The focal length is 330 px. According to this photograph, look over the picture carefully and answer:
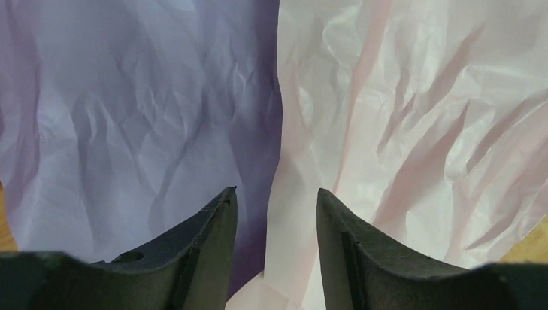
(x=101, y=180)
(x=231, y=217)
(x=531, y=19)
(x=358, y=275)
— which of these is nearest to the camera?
(x=358, y=275)

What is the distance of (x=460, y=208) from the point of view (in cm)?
19.7

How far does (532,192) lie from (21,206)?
0.902 feet

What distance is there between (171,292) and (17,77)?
12.9 cm

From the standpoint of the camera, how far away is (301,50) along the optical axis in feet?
0.496

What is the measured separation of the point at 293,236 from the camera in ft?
0.594

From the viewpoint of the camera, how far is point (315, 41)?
0.151 meters

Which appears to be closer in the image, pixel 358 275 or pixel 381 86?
pixel 358 275

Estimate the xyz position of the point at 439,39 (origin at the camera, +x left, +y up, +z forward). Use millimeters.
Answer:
(-89, 62, 173)

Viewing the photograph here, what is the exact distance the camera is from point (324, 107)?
163 mm

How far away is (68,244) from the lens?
151 millimetres

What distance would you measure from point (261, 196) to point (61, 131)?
0.109 metres

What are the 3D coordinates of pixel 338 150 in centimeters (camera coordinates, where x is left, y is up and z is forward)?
(-3.5, 0.2, 17.3)

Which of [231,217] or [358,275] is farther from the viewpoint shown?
[231,217]

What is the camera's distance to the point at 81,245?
0.512 ft

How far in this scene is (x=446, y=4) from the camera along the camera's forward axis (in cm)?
16.8

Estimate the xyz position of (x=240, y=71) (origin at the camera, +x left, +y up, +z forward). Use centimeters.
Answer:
(1.8, 4.6, 18.0)

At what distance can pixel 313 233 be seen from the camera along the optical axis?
0.604 feet

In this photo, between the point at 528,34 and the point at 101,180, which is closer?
the point at 101,180

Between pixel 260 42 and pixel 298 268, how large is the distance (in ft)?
0.437

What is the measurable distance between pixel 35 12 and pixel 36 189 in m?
0.072

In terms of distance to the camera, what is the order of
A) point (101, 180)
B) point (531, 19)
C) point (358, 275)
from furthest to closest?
point (531, 19) → point (101, 180) → point (358, 275)

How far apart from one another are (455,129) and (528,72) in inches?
1.97
